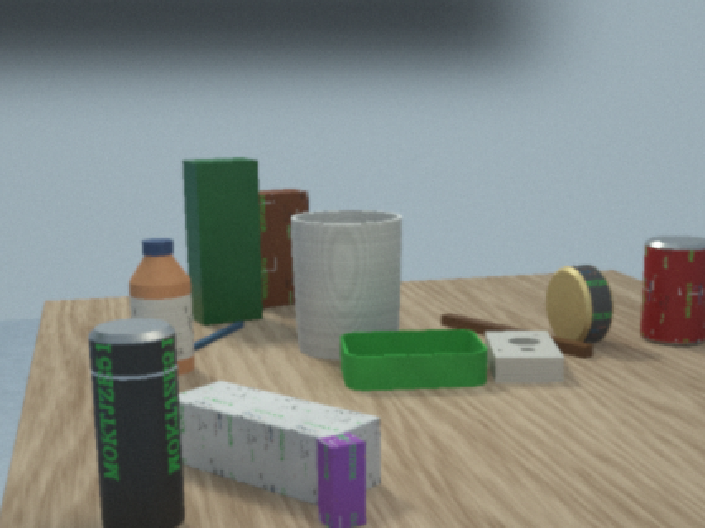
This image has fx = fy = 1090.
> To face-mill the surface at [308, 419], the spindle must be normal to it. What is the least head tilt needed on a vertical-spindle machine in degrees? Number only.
0
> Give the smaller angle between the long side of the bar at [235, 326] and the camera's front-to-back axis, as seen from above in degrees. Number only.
21
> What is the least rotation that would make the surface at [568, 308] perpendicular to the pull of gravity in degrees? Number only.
90
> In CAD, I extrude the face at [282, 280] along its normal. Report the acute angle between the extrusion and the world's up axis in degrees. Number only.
90
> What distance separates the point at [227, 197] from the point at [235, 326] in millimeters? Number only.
149
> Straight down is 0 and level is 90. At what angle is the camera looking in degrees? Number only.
80
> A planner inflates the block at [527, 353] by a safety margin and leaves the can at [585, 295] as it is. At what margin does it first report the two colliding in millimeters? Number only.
39
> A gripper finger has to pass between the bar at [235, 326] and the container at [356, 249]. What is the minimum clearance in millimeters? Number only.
96
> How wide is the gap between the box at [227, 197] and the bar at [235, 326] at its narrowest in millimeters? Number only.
21
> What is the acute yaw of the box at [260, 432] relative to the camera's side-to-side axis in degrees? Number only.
39
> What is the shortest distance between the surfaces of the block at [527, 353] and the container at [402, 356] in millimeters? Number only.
7
